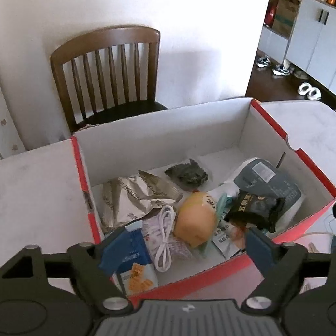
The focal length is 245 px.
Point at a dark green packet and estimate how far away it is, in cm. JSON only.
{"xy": [188, 174], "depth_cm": 36.6}
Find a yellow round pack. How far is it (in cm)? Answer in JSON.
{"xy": [195, 220], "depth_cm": 26.9}
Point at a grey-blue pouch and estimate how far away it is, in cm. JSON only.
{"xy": [268, 181], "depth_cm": 32.8}
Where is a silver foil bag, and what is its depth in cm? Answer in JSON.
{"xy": [138, 194], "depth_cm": 31.0}
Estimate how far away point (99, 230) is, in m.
0.21
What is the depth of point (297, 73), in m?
2.35
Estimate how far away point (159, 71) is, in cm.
107.9
